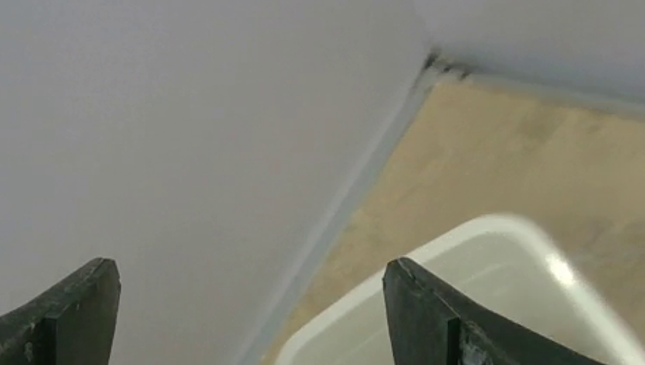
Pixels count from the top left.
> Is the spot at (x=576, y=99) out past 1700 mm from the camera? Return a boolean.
False
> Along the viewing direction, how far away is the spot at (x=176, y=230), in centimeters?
61.5 cm.
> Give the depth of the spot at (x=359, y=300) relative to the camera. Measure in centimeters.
47.5 cm.
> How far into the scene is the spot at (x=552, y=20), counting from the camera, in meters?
0.649 m.
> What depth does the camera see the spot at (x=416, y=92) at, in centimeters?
80.9 cm.
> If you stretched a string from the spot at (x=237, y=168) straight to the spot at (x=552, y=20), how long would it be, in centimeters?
35.7 cm.
